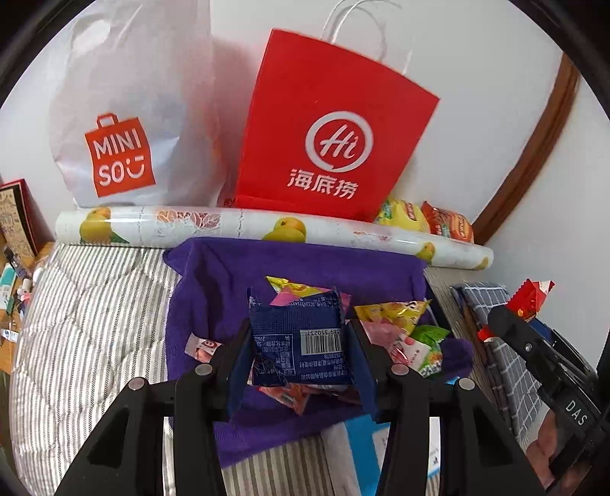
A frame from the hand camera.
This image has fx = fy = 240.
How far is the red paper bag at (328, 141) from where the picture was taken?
9.9 in

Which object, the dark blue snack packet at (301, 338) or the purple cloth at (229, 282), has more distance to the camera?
The purple cloth

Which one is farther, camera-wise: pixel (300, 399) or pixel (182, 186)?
Pixel (182, 186)

